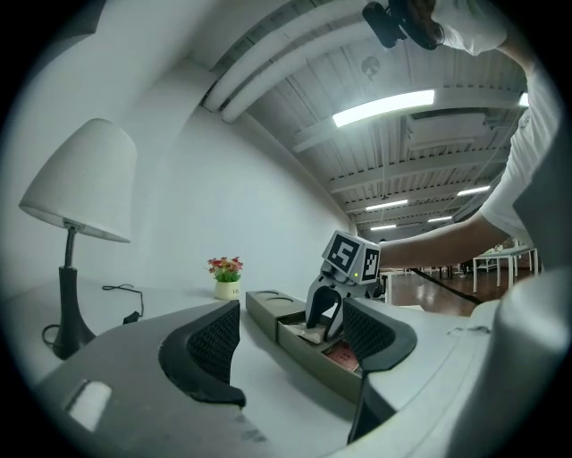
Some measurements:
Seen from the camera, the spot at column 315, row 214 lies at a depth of 272 cm.
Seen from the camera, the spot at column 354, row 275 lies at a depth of 18 cm.
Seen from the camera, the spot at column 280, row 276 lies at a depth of 167 cm.
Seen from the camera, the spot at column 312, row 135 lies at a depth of 187 cm.
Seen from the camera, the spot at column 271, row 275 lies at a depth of 155 cm.
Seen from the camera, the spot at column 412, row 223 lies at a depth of 425 cm.
